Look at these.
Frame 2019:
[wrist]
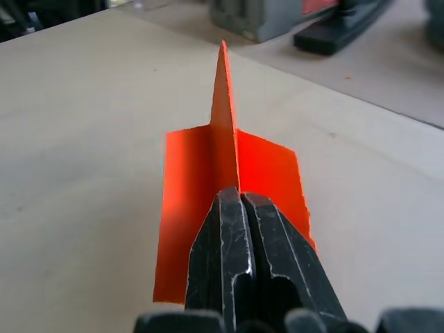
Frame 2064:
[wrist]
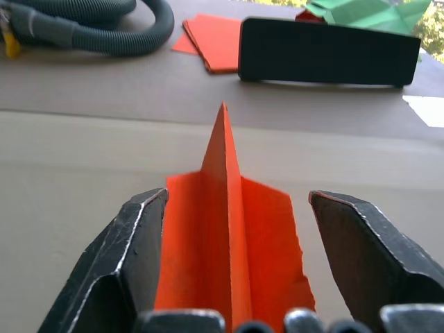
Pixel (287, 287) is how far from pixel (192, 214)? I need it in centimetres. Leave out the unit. 5.8
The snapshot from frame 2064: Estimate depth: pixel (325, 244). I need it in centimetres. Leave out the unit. 9.2
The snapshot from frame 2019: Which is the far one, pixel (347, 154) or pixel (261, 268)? pixel (347, 154)
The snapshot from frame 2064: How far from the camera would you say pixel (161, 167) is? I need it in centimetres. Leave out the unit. 17.1
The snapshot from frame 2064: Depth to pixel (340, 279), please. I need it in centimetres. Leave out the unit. 8.0
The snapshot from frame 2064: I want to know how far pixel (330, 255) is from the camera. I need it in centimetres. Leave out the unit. 8.7
